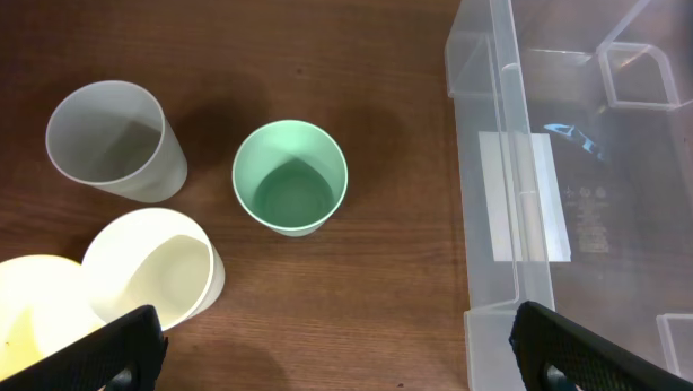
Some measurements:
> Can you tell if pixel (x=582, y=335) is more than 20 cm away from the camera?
no
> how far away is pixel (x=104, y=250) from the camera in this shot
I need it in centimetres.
approx. 23.0 cm
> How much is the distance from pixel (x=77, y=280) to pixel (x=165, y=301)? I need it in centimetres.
approx. 6.4 cm
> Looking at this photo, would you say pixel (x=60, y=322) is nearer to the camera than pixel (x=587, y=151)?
yes
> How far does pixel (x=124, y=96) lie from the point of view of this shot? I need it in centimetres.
approx. 26.4 cm
